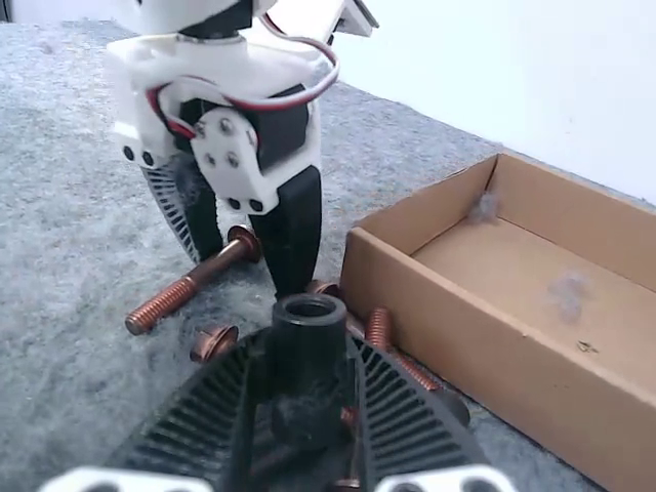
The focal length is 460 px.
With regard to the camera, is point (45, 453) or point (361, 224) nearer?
point (45, 453)

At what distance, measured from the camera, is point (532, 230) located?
0.941 ft

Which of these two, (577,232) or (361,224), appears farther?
(577,232)

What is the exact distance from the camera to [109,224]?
0.752 feet

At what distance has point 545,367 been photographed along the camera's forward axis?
0.492 ft

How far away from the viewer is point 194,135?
14.8 cm

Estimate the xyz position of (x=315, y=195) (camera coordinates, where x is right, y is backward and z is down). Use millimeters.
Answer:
(-8, -166, -18)

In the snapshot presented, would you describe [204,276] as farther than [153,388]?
Yes

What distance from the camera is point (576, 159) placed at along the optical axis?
38.2cm

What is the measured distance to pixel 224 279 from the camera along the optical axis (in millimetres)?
211

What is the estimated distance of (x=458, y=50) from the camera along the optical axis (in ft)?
1.337

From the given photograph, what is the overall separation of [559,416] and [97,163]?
0.884 feet

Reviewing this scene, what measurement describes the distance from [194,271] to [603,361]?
0.184m

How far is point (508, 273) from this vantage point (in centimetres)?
25.0

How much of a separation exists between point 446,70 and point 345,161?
16.0 centimetres

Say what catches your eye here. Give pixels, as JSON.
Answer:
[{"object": "sleeve", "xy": [309, 313]}]

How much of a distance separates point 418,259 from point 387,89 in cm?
27.3

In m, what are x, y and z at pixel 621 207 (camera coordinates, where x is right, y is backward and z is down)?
(0.152, -0.250, -0.021)
